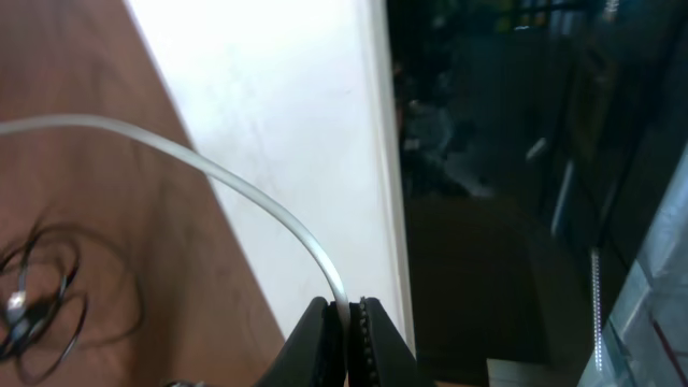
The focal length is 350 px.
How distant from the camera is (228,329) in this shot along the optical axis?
78.2 cm

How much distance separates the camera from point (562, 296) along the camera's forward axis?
3.047 feet

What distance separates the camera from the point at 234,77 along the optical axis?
555mm

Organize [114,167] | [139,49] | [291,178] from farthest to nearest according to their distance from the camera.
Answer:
[291,178], [139,49], [114,167]

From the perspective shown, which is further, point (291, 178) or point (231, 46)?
point (291, 178)

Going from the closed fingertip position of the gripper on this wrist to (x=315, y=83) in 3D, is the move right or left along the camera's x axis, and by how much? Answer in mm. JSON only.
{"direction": "left", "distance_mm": 46}

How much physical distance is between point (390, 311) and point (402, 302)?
0.152ft

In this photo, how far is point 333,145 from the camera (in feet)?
1.97

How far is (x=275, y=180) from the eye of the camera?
2.206 feet

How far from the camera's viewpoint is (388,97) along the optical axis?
0.55 meters

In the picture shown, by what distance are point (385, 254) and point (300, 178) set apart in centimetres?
24.3

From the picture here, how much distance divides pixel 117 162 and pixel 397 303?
0.64 meters

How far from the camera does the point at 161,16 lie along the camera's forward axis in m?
0.52

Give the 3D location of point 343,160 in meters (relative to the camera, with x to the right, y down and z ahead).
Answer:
(-0.005, -0.058, 0.615)

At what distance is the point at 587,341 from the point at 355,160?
83.4cm

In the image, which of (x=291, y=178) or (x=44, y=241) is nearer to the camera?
(x=44, y=241)

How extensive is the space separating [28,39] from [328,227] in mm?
524

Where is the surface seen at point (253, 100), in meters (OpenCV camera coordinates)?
(-0.153, -0.154, 0.574)

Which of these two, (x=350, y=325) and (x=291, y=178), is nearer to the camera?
(x=350, y=325)

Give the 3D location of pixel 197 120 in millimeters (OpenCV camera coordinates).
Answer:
(-267, -131, 624)

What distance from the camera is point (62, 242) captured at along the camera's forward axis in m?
0.44

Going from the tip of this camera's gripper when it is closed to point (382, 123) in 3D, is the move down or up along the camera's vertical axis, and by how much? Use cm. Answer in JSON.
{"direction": "up", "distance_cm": 14.8}

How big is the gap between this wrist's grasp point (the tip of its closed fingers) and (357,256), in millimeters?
676

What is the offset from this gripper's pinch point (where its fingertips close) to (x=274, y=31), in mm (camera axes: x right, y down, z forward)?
(-102, -266, 403)

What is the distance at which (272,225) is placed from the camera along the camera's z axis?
756 mm

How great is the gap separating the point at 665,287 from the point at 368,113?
3305mm

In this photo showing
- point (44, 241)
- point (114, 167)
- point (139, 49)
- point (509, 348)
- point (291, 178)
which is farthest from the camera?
point (509, 348)
